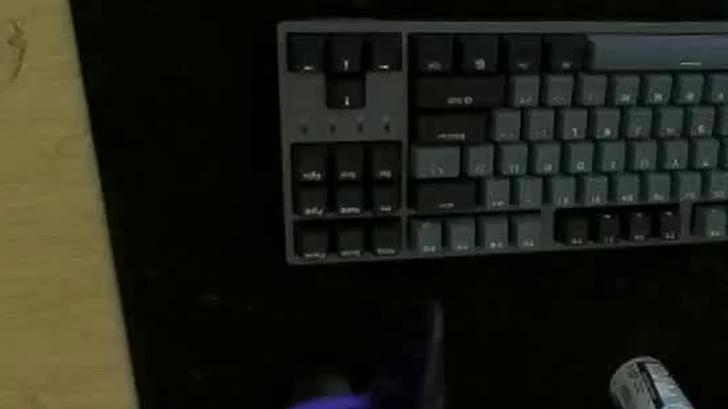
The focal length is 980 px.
**So how far away from us is the spot at (x=668, y=376) in this picture?**
Roughly 606 mm

**So how far away from us is the spot at (x=313, y=150) in this picture?**
Roughly 518 mm

**So how far away from us is the spot at (x=289, y=141) in this picture?**
Roughly 519 mm

**So how far away from us is the spot at (x=540, y=127) in this picture?**
Roughly 519 mm

